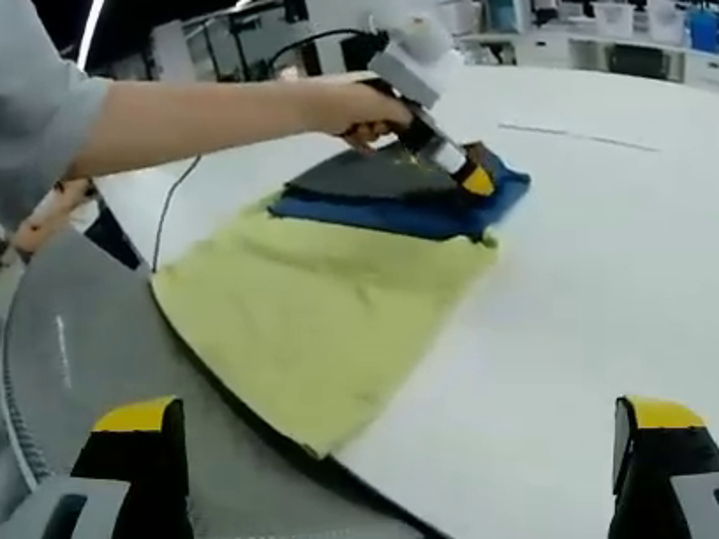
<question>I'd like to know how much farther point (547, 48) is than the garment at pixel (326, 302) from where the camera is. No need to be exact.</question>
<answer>Approx. 1.5 meters</answer>
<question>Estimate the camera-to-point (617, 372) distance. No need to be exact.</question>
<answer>Approx. 0.2 meters</answer>
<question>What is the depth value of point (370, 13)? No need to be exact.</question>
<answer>Approx. 2.6 meters</answer>
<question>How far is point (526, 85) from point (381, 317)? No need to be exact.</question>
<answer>Approx. 0.8 meters</answer>
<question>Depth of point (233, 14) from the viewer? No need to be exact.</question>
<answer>Approx. 5.2 meters</answer>
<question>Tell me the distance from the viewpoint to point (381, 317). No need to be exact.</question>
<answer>Approx. 0.3 meters</answer>
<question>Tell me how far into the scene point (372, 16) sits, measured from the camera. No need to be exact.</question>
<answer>Approx. 2.5 meters</answer>
